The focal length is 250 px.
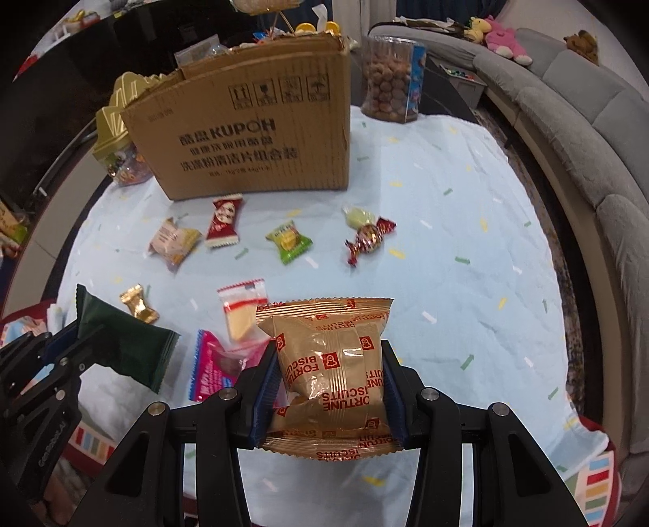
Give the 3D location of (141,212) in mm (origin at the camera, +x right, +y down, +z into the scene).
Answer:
(-271, -97, 279)

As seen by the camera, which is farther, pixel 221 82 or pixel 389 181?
pixel 389 181

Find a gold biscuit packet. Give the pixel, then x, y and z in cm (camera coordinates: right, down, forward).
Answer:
(328, 365), at (0.0, 3.1, 8.7)

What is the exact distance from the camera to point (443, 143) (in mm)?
296

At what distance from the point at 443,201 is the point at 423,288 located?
0.371ft

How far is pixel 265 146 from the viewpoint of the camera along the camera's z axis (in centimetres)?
20.5

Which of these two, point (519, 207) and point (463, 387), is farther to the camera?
point (519, 207)

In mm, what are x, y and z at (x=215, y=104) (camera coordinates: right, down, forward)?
(-97, -149, 159)

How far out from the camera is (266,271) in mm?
219

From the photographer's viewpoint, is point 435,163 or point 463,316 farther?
point 435,163

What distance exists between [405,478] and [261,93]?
0.31m

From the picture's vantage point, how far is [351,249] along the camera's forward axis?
0.678ft

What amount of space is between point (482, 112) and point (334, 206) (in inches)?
65.34

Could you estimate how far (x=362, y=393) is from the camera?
0.08 metres

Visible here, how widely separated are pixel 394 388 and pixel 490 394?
0.468ft

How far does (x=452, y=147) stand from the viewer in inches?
11.48

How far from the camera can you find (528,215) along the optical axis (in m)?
0.23

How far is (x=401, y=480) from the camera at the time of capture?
132mm
